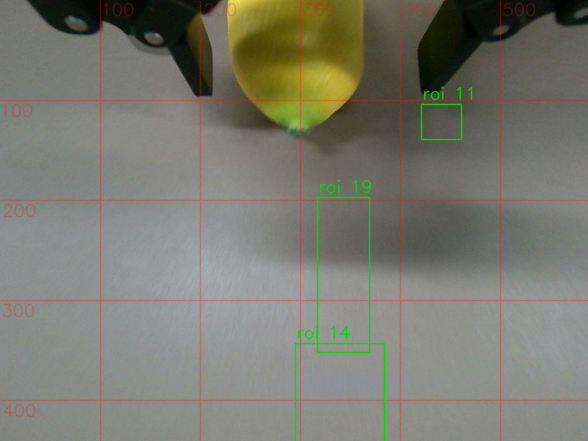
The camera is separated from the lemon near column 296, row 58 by 5.2 in.
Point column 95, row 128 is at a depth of 7.1 in.
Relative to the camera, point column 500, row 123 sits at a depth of 6.9 in.
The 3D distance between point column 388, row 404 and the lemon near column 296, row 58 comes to 6.0 in.
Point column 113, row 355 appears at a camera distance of 6.5 in.
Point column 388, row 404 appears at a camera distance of 6.3 in.
